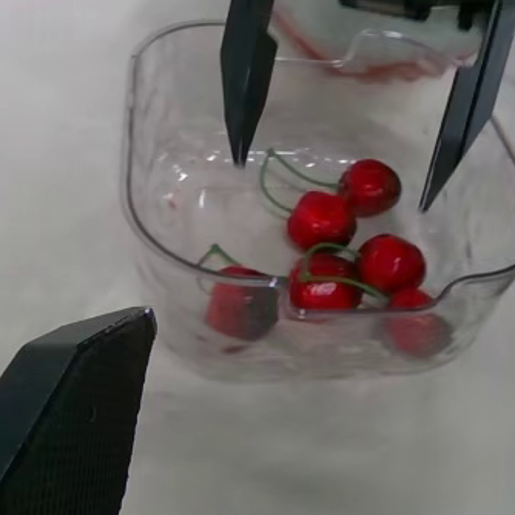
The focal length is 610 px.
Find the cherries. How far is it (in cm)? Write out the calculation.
Location: (324, 219)
Edge pixels: (287, 222), (355, 222)
Span in the image = 355 - 287 = 68 px
Physical span ≈ 3.1 cm
Depth = focal length * physical span / span in the image = 610 * 3.1 / 68 = 27.8 cm
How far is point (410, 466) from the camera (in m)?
0.228
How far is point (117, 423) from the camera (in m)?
0.083
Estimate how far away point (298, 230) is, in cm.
27.9
